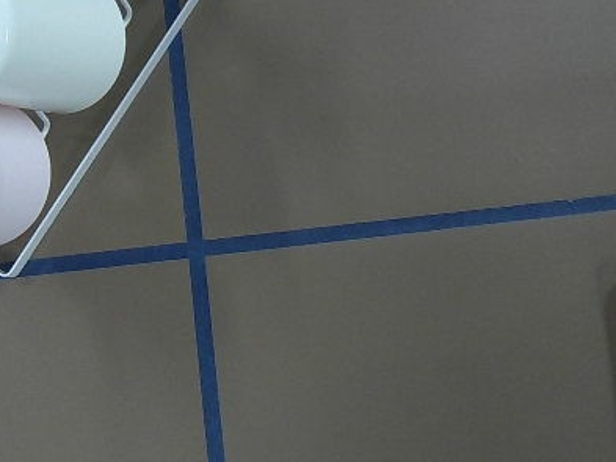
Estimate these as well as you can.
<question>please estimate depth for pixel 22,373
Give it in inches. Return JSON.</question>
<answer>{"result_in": 16.9}</answer>
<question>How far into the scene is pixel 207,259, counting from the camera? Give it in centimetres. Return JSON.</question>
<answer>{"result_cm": 44.4}</answer>
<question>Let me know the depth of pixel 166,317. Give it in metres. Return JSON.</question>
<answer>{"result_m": 0.438}</answer>
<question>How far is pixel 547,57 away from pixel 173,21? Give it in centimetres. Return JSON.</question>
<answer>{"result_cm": 24.1}</answer>
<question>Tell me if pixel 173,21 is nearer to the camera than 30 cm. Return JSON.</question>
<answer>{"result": false}</answer>
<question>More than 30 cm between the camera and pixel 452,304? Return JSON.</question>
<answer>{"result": true}</answer>
